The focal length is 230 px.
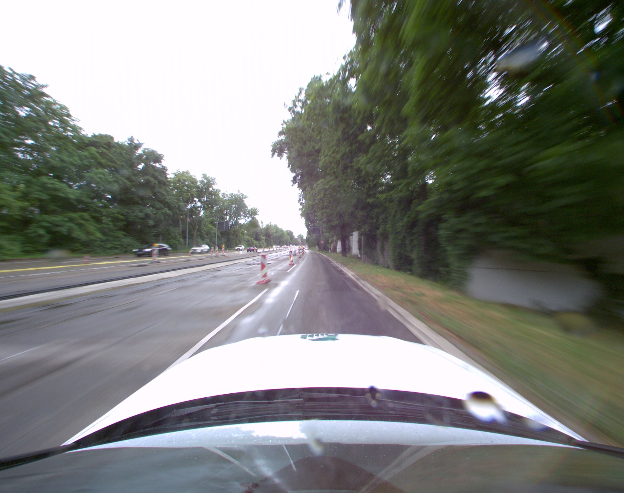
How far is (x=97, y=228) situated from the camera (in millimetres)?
26646

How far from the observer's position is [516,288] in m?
6.78

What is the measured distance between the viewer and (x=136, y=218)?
102ft

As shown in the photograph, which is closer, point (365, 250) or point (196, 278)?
point (196, 278)

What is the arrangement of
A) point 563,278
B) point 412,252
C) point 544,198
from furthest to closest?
point 412,252 > point 563,278 > point 544,198

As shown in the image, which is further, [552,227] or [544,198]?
[544,198]

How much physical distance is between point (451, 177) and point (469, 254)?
3.00 m

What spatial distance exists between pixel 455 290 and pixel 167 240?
45.5m

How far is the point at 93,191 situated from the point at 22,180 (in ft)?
21.9

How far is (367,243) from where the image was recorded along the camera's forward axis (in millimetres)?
25097

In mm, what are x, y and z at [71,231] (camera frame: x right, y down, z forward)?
(-26386, -1426, 25150)

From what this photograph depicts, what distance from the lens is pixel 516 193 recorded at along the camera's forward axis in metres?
5.89

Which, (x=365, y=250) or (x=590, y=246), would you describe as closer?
(x=590, y=246)

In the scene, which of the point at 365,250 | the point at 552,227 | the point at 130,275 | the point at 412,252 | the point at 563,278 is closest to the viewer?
the point at 552,227

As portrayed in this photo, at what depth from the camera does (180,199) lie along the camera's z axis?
52023mm

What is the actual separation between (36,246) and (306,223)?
186 feet

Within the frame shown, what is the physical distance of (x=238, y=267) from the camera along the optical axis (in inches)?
721

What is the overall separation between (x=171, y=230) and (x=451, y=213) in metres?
45.8

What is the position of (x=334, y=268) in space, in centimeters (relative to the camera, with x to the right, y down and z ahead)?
(126, 159, 1635)

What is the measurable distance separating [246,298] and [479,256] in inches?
279

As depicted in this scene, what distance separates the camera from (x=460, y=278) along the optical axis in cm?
722

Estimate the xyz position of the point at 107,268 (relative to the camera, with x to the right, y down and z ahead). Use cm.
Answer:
(-1329, 146, 1484)

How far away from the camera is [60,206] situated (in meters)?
26.6
